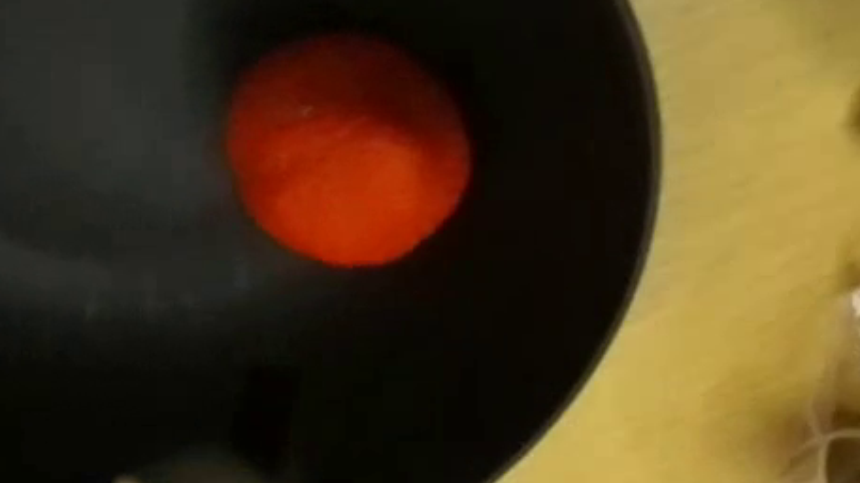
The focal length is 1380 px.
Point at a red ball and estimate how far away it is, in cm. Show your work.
Pixel: (347, 153)
Endpoints: (319, 35), (379, 267)
Size in pixels = √((379 − 319)² + (267 − 35)²) = 240 px
Actual size ≈ 4.3 cm
Depth = focal length × actual size ÷ size in pixels = 1380 × 4.3 ÷ 240 = 24.7 cm
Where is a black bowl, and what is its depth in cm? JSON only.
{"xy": [34, 83], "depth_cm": 26.3}
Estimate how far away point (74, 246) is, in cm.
28.3
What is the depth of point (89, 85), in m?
0.266
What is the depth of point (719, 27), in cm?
29.3
